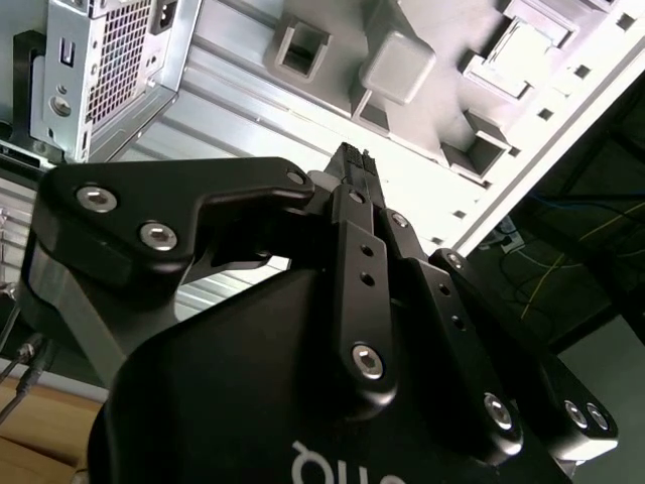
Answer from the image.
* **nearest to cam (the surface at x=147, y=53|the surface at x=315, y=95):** surface at x=147, y=53
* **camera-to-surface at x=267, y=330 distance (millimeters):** 74
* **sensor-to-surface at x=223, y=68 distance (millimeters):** 334
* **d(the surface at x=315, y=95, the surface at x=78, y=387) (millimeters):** 1043
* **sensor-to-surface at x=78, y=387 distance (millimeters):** 1016
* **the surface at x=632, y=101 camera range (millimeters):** 1112
